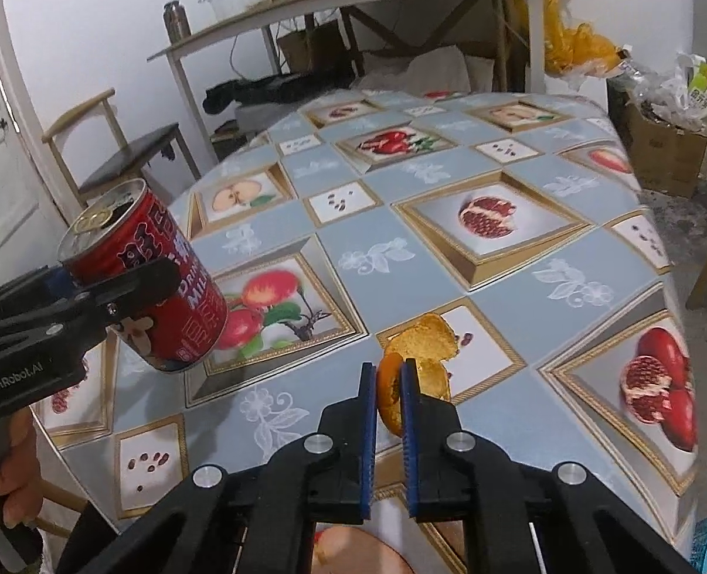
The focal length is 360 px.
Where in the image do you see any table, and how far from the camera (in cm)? (507, 175), 33.6 centimeters
